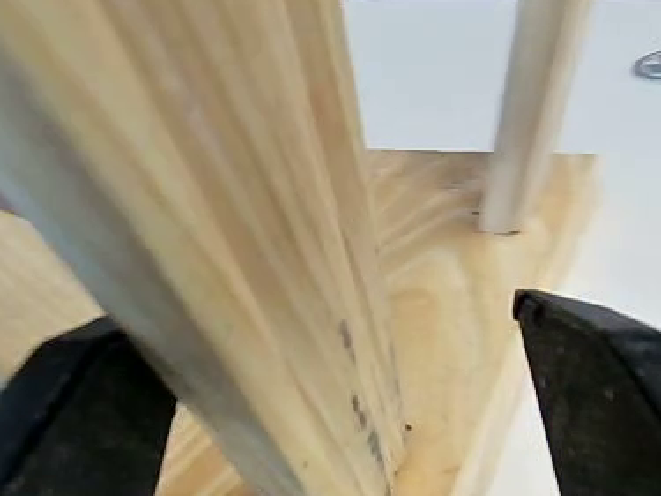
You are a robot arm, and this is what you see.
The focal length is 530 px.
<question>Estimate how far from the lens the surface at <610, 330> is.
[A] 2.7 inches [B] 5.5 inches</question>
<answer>A</answer>
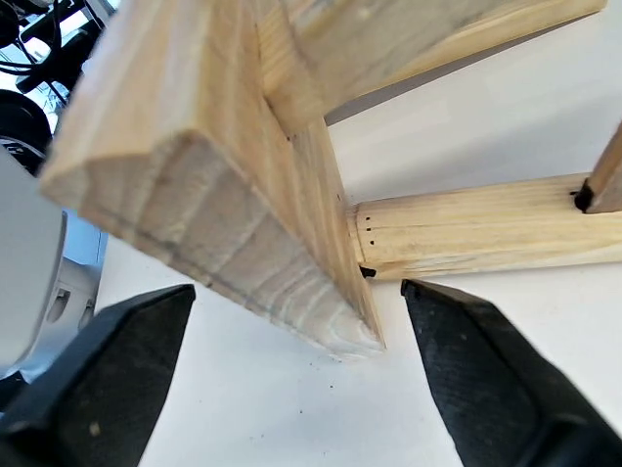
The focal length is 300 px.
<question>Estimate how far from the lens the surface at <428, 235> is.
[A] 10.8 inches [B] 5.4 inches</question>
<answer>B</answer>
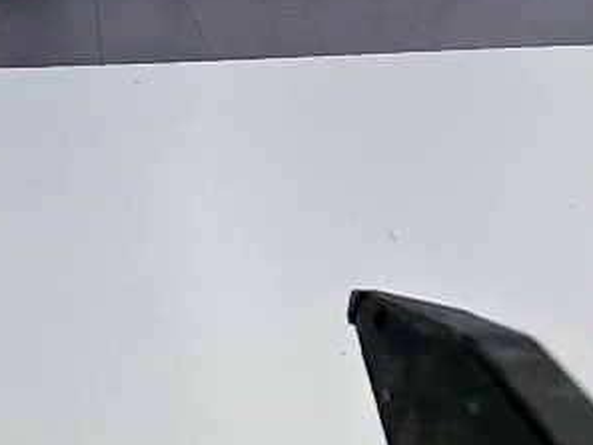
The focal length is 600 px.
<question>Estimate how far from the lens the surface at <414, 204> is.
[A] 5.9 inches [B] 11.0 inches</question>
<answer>B</answer>
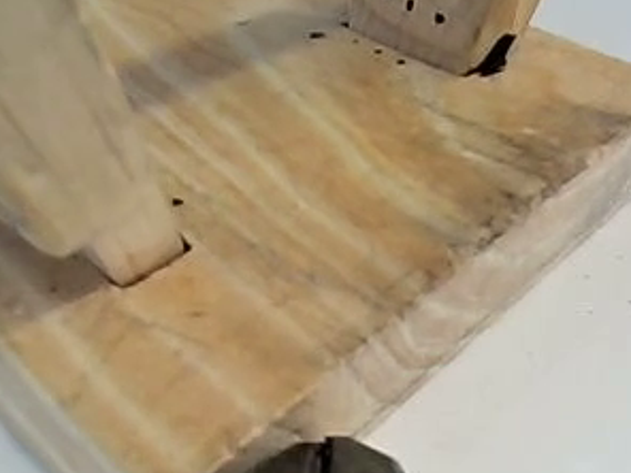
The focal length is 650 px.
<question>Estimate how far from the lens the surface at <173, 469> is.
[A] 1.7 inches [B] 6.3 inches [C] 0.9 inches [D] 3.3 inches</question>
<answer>D</answer>
